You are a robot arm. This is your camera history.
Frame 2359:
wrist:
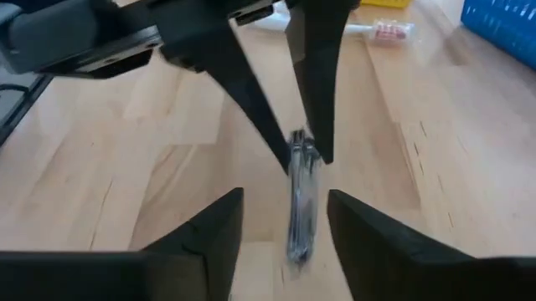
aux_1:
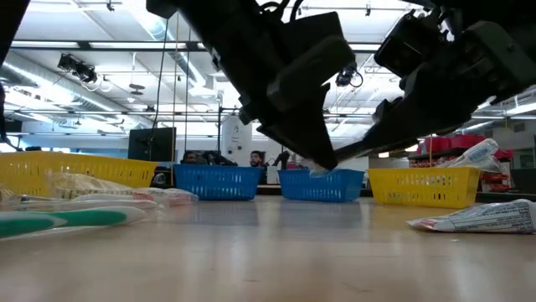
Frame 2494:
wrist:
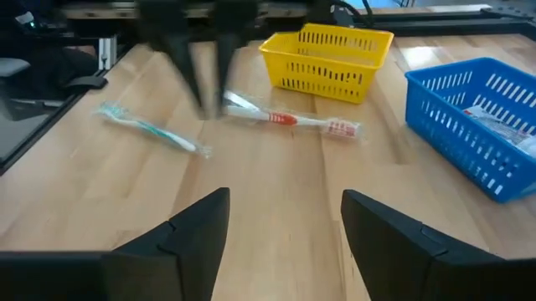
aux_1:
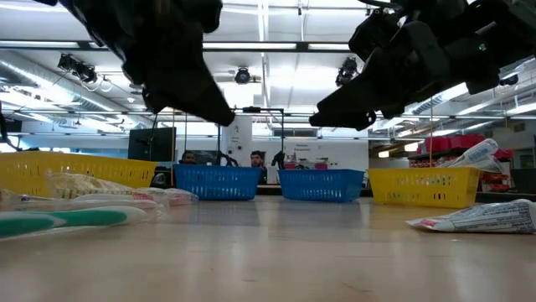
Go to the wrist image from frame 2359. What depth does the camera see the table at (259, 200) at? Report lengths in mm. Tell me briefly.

The camera depth at the table at (259, 200) is 182 millimetres.

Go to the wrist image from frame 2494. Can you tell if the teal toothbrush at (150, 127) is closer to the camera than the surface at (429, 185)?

No

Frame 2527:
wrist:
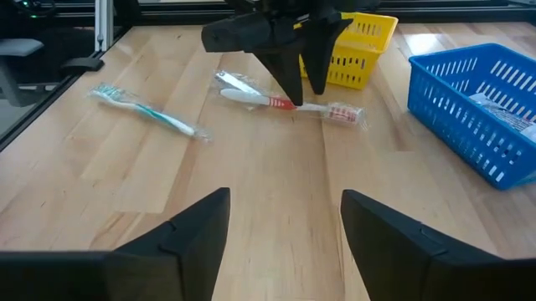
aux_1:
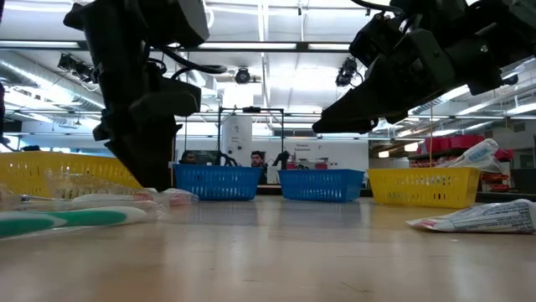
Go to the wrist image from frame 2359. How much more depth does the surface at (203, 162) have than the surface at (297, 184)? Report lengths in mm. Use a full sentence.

The depth of the surface at (203, 162) minus the depth of the surface at (297, 184) comes out to 74 millimetres.

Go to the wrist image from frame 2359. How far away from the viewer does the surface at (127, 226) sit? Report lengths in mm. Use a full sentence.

The range from the camera to the surface at (127, 226) is 180 millimetres.

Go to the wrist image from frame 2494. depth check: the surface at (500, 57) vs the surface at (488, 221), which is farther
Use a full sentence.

Between the surface at (500, 57) and the surface at (488, 221), the more distant from the lens is the surface at (500, 57).

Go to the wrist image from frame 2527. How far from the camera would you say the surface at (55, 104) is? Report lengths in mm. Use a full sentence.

The estimated depth of the surface at (55, 104) from the camera is 336 millimetres.

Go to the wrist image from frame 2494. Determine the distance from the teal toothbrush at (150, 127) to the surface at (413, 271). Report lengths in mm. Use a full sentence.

Measured point to point, the teal toothbrush at (150, 127) and the surface at (413, 271) are 305 millimetres apart.

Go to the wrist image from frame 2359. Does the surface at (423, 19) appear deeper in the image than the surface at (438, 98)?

Yes

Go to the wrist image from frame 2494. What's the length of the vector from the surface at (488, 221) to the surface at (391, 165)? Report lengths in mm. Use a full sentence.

The 3D distance between the surface at (488, 221) and the surface at (391, 165) comes to 87 millimetres.

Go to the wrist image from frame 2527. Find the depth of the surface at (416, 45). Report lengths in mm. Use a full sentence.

The surface at (416, 45) lies at roughly 428 millimetres from the camera.

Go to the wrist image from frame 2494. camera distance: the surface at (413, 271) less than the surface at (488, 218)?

Yes

